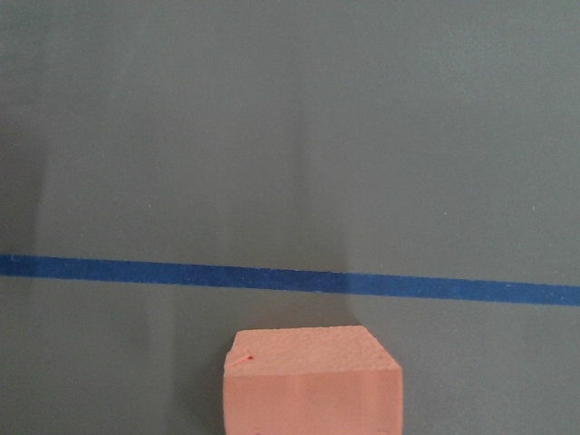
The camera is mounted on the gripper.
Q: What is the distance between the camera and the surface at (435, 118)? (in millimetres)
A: 200 mm
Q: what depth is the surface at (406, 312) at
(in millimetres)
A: 197 mm
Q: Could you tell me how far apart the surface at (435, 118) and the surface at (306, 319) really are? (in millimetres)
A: 113 mm
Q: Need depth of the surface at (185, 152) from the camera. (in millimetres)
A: 195 mm
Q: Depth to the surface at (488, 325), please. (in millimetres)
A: 199 mm
